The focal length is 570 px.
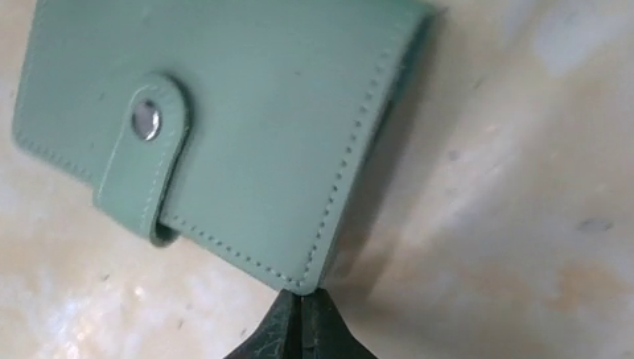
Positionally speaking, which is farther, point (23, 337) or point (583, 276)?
point (23, 337)

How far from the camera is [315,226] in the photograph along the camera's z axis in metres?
0.136

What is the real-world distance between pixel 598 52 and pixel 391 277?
0.069 meters

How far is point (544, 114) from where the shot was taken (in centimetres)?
12.7

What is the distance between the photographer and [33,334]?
7.71 inches

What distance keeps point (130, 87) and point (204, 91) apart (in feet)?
0.072

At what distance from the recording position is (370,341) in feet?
0.478

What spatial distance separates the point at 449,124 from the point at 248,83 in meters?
0.049

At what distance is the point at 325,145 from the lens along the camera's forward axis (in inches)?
5.28

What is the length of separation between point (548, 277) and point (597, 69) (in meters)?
0.047

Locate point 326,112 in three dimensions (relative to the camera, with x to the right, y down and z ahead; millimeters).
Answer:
(2, -15, 134)

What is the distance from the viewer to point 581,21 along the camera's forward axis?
0.123 meters

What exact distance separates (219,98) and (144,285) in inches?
2.70

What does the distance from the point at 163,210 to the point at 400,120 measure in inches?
2.57

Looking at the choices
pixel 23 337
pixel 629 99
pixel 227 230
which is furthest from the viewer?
pixel 23 337

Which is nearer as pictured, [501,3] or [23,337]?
[501,3]

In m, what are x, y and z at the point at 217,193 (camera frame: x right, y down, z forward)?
(-0.025, 0.004, 0.144)

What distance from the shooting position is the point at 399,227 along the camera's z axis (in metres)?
0.141

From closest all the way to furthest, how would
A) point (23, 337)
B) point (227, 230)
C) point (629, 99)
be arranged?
point (629, 99) < point (227, 230) < point (23, 337)

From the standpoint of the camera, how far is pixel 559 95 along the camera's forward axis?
125mm

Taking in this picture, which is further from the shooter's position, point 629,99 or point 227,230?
point 227,230

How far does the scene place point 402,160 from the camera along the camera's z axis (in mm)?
140

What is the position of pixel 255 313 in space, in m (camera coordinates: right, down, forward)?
(-0.017, 0.038, 0.159)
